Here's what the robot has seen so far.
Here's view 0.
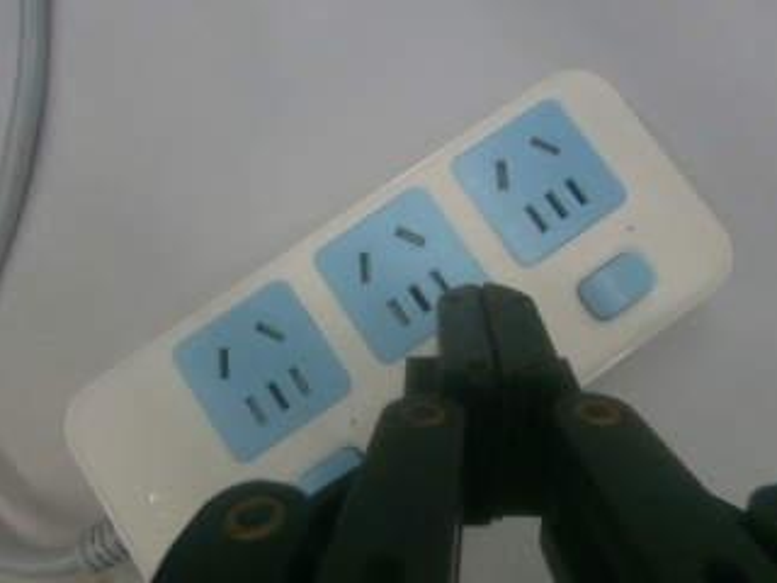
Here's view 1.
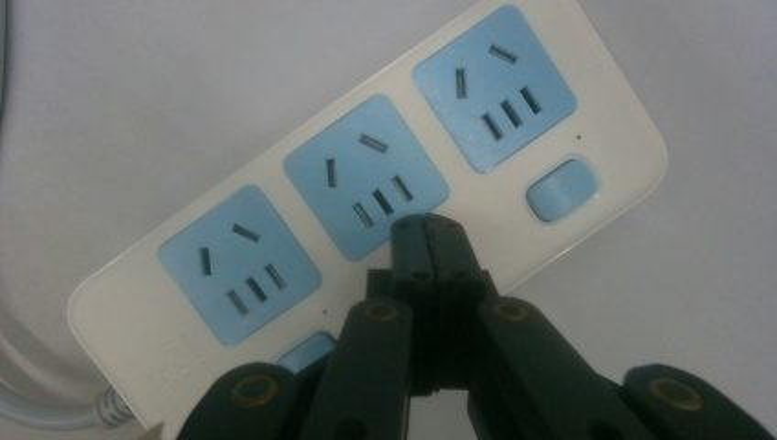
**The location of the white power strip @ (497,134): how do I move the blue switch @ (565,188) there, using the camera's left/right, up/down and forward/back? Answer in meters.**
left 0.019, up 0.014 and back 0.001

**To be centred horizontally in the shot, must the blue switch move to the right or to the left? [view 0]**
left

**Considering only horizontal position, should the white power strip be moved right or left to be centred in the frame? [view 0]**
left

